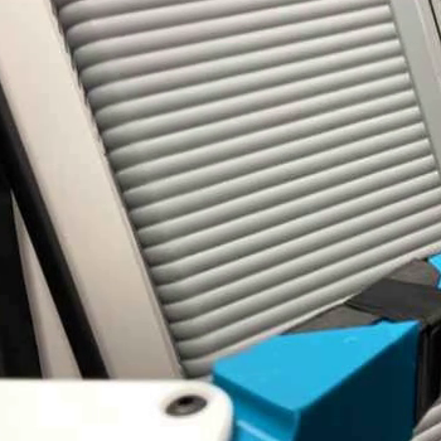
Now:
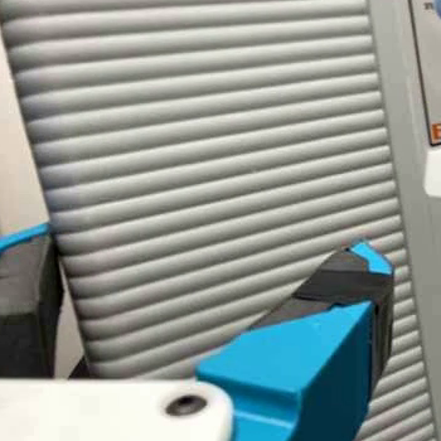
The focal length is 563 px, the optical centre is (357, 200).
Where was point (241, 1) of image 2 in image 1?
[289, 60]
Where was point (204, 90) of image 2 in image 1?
[266, 142]
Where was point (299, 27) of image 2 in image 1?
[342, 74]
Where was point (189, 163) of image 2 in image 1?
[260, 208]
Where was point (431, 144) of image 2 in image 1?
out of view
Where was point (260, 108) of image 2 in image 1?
[316, 152]
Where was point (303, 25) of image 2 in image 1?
[345, 73]
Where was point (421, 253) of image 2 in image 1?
out of view
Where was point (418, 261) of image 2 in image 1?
out of view
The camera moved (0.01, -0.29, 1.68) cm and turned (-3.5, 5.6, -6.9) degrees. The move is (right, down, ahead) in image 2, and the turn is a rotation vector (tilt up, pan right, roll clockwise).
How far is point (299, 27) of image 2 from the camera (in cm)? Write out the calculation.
Match in image 1: (342, 74)
Lens distortion: small
Corrected for the turn = (342, 74) rotated by (3.5, -5.6, 6.9) degrees = (304, 32)
Shift in x = 304 - 299 = 5 px, too small to triangulate
Estimated depth ≈ 20.7 cm
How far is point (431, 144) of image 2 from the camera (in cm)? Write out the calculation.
Match in image 1: out of view, so can't triangulate
Estimated depth ≈ 24.1 cm
